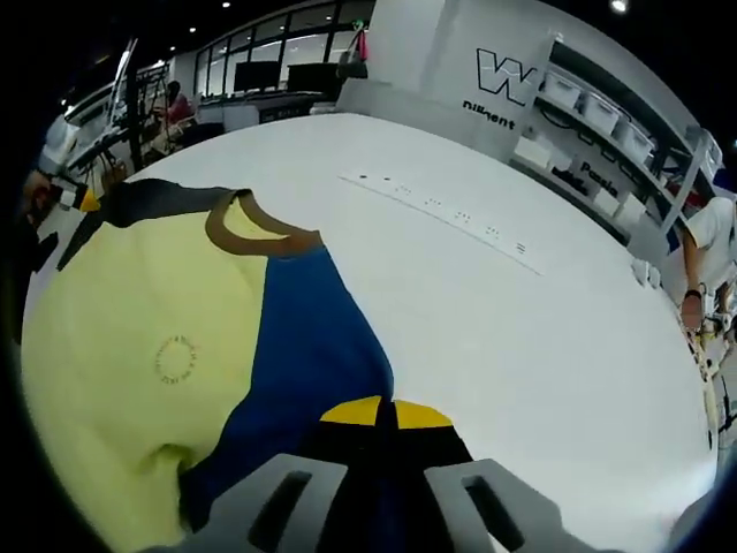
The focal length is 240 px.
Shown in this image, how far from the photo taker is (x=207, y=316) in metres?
0.126

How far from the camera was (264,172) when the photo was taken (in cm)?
28.6

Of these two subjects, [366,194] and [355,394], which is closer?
[355,394]

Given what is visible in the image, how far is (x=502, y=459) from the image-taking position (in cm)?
10.7

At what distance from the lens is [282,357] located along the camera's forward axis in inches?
4.83

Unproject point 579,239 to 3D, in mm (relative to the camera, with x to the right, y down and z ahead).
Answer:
(422, -107, 387)

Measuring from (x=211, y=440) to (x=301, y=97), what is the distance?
7.762 ft

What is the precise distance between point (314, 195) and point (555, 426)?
0.321 metres

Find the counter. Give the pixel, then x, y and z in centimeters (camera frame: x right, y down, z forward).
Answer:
(507, 311), at (10.7, 1.9, 19.0)

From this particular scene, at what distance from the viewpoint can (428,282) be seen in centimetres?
19.4

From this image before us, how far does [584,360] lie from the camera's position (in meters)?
0.169

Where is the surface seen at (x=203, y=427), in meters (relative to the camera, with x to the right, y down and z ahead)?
(-0.091, 0.070, 0.082)

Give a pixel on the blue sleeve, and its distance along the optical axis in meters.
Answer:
[305, 346], 0.130 meters

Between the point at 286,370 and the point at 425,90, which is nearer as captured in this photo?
the point at 286,370

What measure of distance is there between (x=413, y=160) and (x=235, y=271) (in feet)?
1.277

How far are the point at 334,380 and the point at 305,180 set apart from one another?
25.9 cm

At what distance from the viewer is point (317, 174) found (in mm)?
298

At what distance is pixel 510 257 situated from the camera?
0.252 meters

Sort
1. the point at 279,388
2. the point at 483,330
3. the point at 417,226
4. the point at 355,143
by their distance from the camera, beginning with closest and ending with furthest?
the point at 279,388 → the point at 483,330 → the point at 417,226 → the point at 355,143
